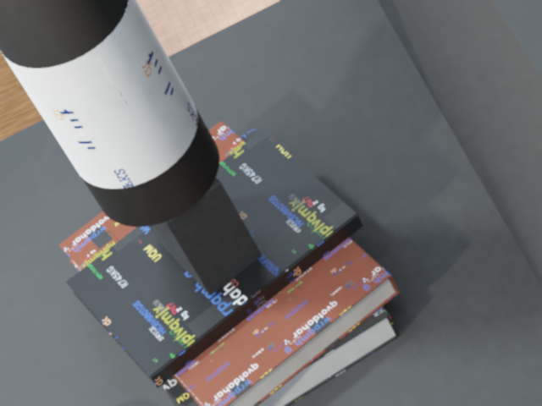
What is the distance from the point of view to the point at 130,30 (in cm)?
126.3

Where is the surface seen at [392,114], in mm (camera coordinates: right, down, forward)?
(90, -66, 1543)

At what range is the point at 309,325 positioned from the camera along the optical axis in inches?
54.33

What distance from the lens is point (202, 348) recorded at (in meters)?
1.395

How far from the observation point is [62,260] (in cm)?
156.5

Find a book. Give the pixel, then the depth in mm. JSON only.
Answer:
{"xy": [175, 303], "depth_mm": 1417}

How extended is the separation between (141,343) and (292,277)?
11.2cm

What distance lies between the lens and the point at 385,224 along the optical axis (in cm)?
147.5

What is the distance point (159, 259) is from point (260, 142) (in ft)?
0.379

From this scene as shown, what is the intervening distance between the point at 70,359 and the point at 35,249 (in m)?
0.122

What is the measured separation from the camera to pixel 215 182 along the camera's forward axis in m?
1.361

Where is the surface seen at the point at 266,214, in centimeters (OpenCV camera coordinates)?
(-0.3, 0.8, 144.0)

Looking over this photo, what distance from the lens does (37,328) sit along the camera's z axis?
152.9 centimetres

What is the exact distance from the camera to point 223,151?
4.968 ft

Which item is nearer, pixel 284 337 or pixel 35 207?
pixel 284 337

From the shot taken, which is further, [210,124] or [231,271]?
[210,124]

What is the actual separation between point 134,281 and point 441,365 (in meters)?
0.225

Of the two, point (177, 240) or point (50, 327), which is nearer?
point (177, 240)
